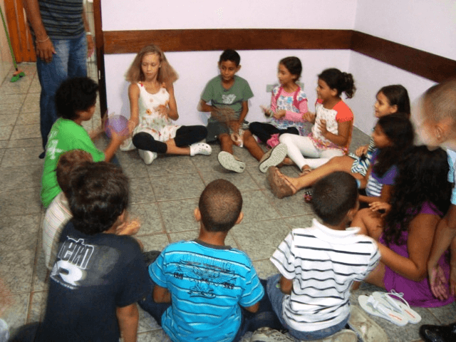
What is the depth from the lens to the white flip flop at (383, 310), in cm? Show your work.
Edges: (358, 296), (405, 325)
Physical span across the view ≈ 23.8 cm
Apparent span = √((405 - 358)² + (325 - 296)²) = 55 px
Focal length ≈ 440 px
Distance from the camera = focal length · physical span / apparent span = 440 · 23.8 / 55 = 190.4 cm
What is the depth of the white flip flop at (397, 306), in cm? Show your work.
Edges: (375, 291), (419, 322)
Physical span across the view ≈ 23.4 cm
Apparent span = √((419 - 375)² + (322 - 291)²) = 54 px
Distance from the camera = focal length · physical span / apparent span = 440 · 23.4 / 54 = 190.7 cm
